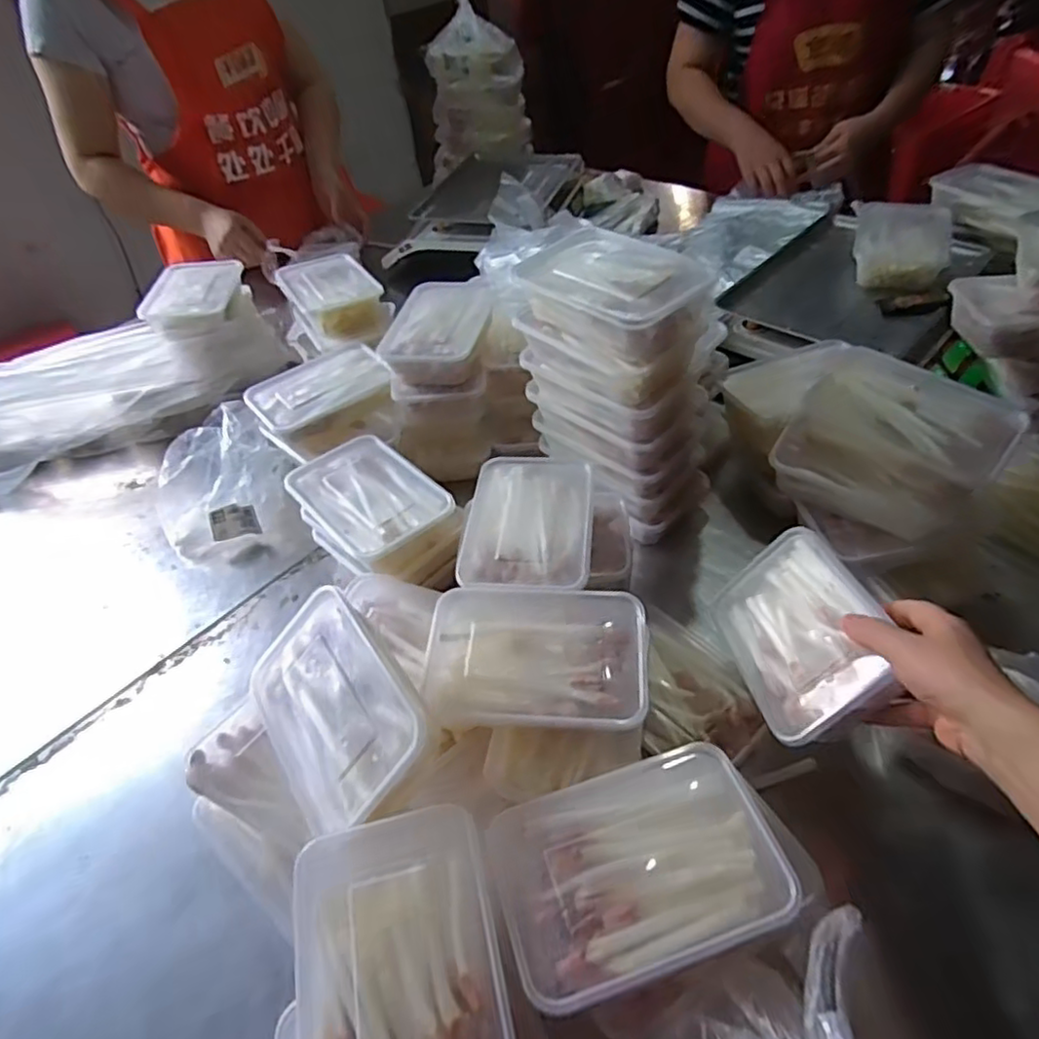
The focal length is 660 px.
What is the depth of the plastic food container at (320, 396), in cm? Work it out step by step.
Edge pixels: (247, 406), (391, 371)
True size ≈ 17.9 cm
Size in the image = √((391 - 247)² + (406 - 371)²) = 148 px
Distance = focal length · true size / size in the image = 660 · 17.9 / 148 = 79.8 cm
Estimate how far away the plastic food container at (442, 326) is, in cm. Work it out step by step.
Edge pixels: (378, 343), (482, 343)
True size ≈ 12.3 cm
Size in the image = 482 - 378 = 104 px
Distance = focal length · true size / size in the image = 660 · 12.3 / 104 = 78.1 cm
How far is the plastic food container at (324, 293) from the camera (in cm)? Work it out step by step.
Edge pixels: (276, 286), (382, 286)
True size ≈ 14.2 cm
Size in the image = 382 - 276 = 106 px
Distance = focal length · true size / size in the image = 660 · 14.2 / 106 = 88.4 cm
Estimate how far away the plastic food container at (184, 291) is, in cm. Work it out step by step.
Edge pixels: (141, 301), (240, 293)
True size ≈ 13.3 cm
Size in the image = √((240 - 141)² + (301 - 293)²) = 99 px
Distance = focal length · true size / size in the image = 660 · 13.3 / 99 = 88.7 cm
